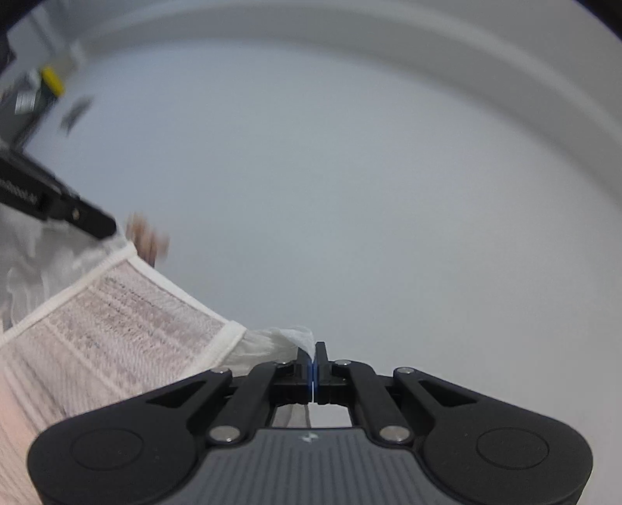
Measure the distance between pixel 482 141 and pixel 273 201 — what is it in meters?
0.865

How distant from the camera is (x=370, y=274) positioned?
0.824m

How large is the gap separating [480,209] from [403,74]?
75.7 cm

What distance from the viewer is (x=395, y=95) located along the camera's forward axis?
39.38 inches

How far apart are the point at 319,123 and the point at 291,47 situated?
0.682 meters

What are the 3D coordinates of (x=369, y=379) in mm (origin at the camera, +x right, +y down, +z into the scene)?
(18, 30, 84)

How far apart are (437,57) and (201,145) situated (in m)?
1.145

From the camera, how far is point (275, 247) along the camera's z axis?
34.55 inches

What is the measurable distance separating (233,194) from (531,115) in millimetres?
1387

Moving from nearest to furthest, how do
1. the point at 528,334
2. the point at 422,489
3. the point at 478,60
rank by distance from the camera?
1. the point at 422,489
2. the point at 528,334
3. the point at 478,60

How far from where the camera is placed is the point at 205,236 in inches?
35.83

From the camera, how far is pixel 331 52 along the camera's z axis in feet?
3.683

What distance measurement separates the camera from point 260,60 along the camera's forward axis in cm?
115.9

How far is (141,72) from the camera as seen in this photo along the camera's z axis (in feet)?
4.265

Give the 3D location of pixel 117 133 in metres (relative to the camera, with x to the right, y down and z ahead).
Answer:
(-1.048, -0.796, 1.144)

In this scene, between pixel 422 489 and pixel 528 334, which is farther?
pixel 528 334

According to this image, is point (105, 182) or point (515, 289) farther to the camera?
point (105, 182)

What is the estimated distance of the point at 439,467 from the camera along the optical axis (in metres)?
0.044

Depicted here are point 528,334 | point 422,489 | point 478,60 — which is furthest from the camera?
point 478,60

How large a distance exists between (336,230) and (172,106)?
3.570 feet

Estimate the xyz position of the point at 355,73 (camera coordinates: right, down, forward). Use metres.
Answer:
(0.201, -0.942, 1.058)

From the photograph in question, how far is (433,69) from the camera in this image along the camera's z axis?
1.003 m

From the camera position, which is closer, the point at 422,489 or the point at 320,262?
the point at 422,489
